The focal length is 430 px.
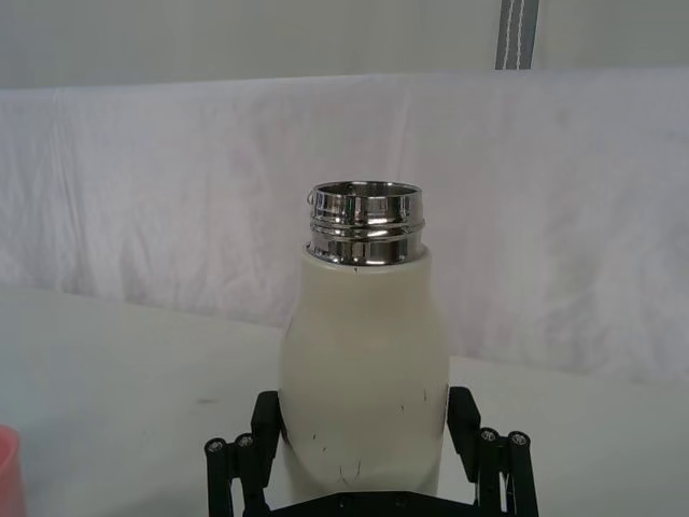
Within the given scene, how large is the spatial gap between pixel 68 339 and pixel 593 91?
0.66m

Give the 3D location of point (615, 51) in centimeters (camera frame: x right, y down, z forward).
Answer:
(37.9, -30.5, 59.8)

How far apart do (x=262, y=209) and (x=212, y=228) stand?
90mm

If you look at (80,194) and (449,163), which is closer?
(449,163)

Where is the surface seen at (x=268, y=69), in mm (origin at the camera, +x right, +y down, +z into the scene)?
(-151, -365, 787)

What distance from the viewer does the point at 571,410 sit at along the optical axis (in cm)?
38.3

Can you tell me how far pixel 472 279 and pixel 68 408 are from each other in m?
0.44

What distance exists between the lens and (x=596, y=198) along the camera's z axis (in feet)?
1.48

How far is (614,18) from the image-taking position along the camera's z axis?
0.59 meters

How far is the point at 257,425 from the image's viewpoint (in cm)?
15.3

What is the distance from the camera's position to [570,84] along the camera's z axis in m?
0.43

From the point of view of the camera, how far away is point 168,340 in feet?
1.68

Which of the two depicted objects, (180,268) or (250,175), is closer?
(250,175)

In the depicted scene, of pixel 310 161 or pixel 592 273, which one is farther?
pixel 310 161

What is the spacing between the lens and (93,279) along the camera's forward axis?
722mm

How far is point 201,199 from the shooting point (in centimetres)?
60.8

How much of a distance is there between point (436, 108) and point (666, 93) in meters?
0.22

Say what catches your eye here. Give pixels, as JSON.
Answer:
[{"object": "thermos", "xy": [364, 367]}]
